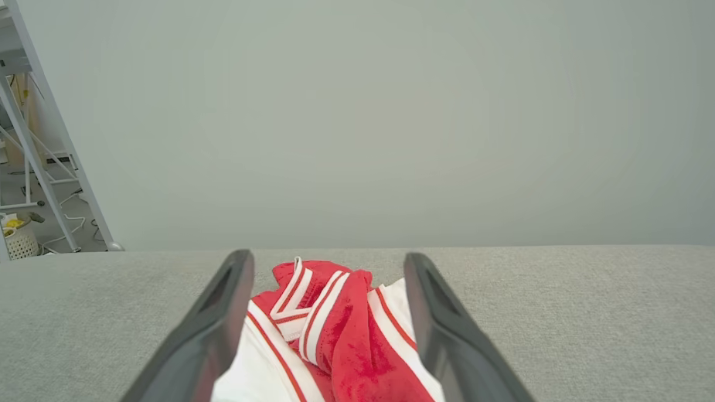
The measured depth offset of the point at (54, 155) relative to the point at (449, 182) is two hundred two centimetres.
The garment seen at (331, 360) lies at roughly twenty-three centimetres from the camera.
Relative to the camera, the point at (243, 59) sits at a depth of fifty-nine centimetres.
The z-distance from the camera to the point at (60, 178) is two hundred forty centimetres.
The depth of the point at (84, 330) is thirty-three centimetres.
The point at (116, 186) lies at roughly seventy-four centimetres from the camera.
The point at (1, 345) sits thirty-two centimetres from the camera.
